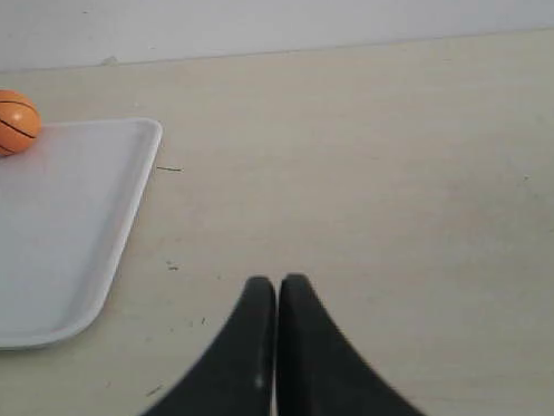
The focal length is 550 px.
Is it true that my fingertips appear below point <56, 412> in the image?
No.
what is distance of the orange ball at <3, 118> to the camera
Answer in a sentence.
The depth at the orange ball at <3, 118> is 48.6 centimetres.
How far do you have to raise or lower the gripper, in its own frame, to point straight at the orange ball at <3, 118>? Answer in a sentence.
The up/down offset of the orange ball at <3, 118> from the tool axis, in the gripper frame, is 5.4 centimetres down.
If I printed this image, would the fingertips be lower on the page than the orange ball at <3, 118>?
Yes.
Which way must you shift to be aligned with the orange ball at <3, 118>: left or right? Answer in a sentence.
The lateral correction needed for the orange ball at <3, 118> is to the left.
